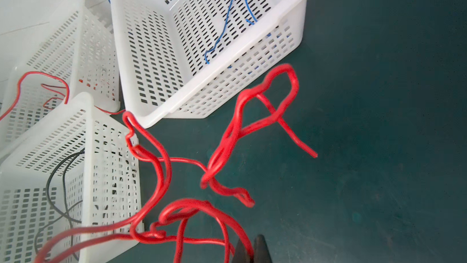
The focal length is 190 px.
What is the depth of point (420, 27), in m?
0.21
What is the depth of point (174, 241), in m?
0.30
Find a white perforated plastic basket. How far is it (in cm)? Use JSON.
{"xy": [170, 6], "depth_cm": 41.8}
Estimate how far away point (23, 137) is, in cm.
38.6
